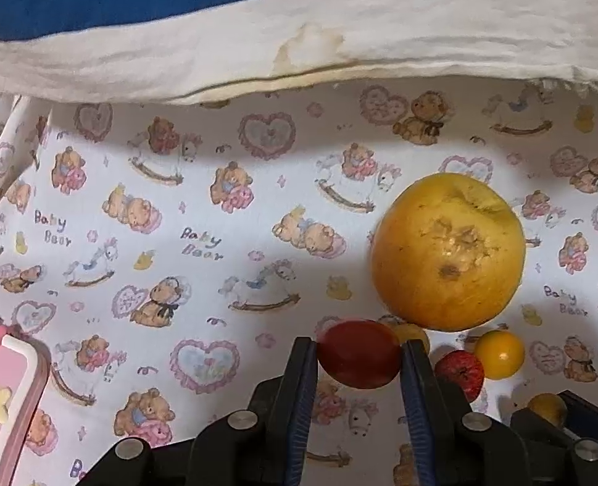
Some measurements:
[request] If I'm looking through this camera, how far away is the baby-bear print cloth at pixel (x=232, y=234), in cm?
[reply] 25.5 cm
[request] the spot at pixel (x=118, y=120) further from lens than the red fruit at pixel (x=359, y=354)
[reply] yes
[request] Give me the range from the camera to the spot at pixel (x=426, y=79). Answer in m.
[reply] 0.192 m
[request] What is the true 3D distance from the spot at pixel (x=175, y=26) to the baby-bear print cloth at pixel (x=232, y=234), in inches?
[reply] 5.7 in
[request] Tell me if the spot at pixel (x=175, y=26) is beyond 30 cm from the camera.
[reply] no
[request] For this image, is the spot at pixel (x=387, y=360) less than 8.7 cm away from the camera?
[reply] no
